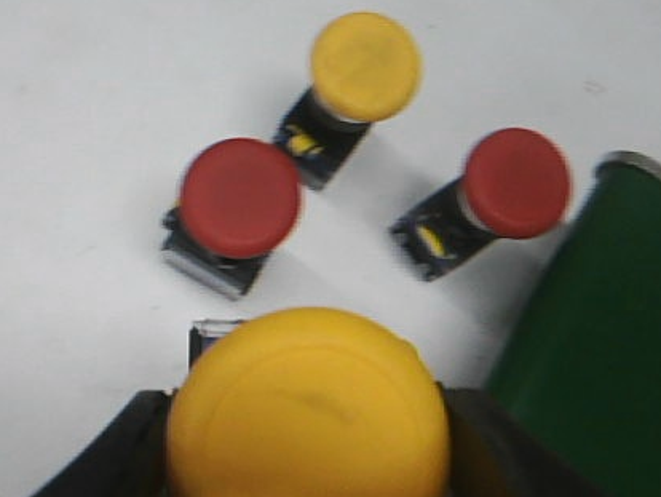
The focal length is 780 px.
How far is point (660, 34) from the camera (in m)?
0.375
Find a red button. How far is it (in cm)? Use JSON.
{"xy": [240, 205], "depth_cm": 24.0}
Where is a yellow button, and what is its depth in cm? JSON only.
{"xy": [310, 441], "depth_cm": 10.3}
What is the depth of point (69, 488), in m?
0.088
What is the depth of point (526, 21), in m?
0.363
